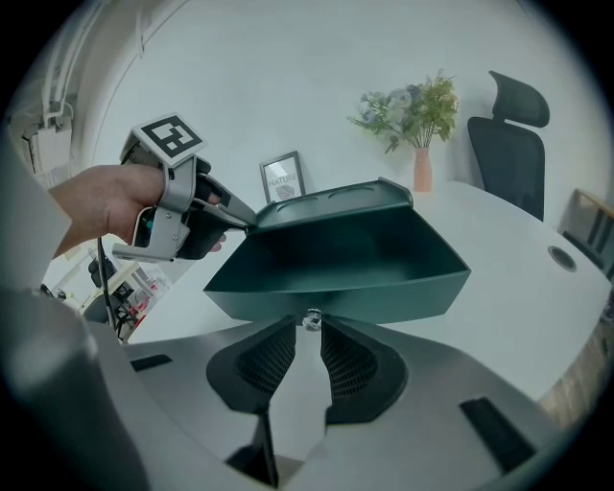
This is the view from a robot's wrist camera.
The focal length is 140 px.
Of the two, the surface at (x=411, y=150) and the surface at (x=188, y=229), which one is farther back? Format: JSON
=> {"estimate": "surface at (x=411, y=150)"}
Compute the norm of the vector from the surface at (x=401, y=171) to the surface at (x=347, y=195). In cm, please. Round it. Format: JSON
=> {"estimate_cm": 37}
Could you check which is nearer to the camera, the surface at (x=360, y=201) or the surface at (x=401, y=171)? Format: JSON
=> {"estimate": "surface at (x=360, y=201)"}
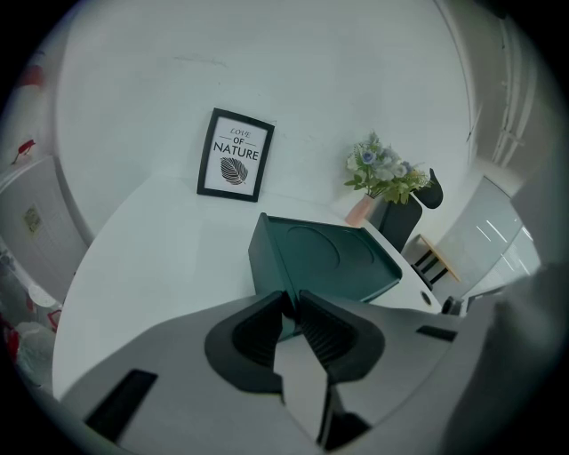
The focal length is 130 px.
Of the two, the surface at (x=388, y=169) and the green box near (x=322, y=253), which one is farther back? Format: JSON
=> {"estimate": "surface at (x=388, y=169)"}
Compute the norm of the vector from the green box near (x=322, y=253) to the surface at (x=320, y=187). In cm, please. Round it. Format: JSON
=> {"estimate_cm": 36}
Could you check which is nearer to the camera, the surface at (x=255, y=277) or the surface at (x=294, y=274)? Format: JSON
=> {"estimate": "surface at (x=294, y=274)"}
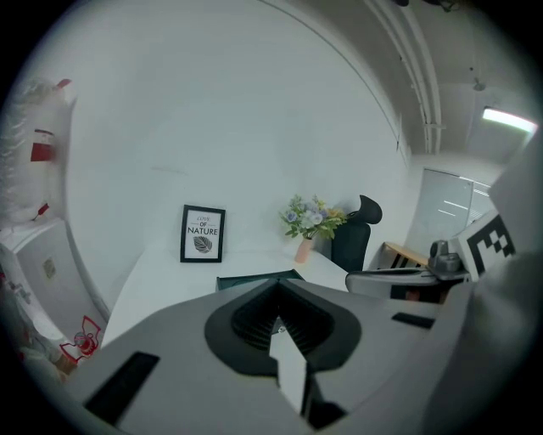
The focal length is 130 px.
Of the two, the surface at (x=238, y=293) and the surface at (x=297, y=191), which one is farther back? Format: JSON
=> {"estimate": "surface at (x=297, y=191)"}
Compute the norm of the vector from the surface at (x=301, y=300) to the surface at (x=297, y=191). In cm, please. Round it. Format: JSON
=> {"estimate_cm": 58}
Could you check which is nearer to the camera, the surface at (x=295, y=223) or the surface at (x=225, y=294)? Format: JSON
=> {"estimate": "surface at (x=225, y=294)"}
